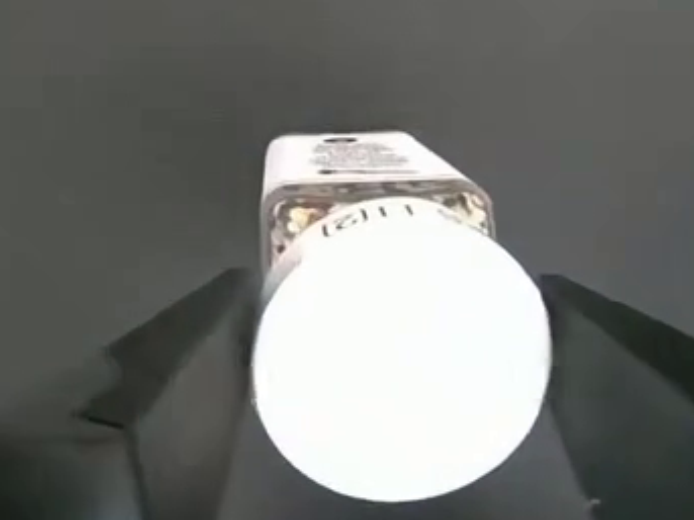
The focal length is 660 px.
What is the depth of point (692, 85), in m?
0.20
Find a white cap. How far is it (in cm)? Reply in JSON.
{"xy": [403, 330], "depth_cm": 9.2}
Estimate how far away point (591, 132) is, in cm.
20.2
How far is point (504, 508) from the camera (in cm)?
22.6
